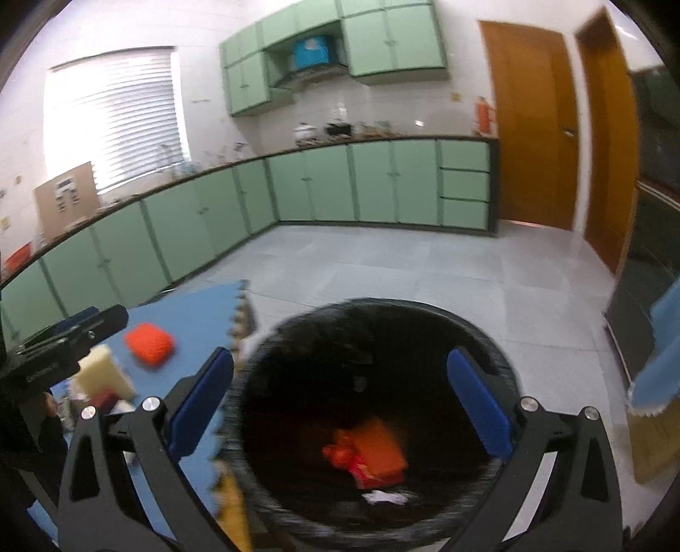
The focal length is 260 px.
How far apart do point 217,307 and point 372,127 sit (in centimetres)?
200.7

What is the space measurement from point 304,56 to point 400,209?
1770 mm

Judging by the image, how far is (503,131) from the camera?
166.4cm

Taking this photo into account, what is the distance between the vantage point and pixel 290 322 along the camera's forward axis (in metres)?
0.356

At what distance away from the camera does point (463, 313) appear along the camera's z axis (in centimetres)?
108.8

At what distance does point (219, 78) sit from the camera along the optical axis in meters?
2.007

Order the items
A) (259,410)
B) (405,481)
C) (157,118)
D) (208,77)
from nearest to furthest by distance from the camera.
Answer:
(259,410) < (405,481) < (157,118) < (208,77)

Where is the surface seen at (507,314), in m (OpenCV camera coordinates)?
(0.760, 0.168, 1.018)

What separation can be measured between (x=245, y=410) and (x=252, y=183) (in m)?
2.356

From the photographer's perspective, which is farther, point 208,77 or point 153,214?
point 208,77

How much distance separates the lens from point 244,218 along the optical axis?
2220mm

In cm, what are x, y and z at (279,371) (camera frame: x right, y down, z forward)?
(-8.5, 12.6, 32.8)

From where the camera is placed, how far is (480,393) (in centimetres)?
7.5

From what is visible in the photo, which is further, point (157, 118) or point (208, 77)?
point (208, 77)

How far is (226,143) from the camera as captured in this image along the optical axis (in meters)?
2.363

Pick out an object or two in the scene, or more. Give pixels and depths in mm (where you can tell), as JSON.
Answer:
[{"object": "white scrap", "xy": [385, 497], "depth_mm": 295}, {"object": "cream sponge", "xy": [102, 376]}, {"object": "black-lined bin", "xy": [374, 425], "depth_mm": 427}]

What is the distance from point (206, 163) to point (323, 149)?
4.048 feet

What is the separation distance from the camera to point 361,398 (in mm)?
418
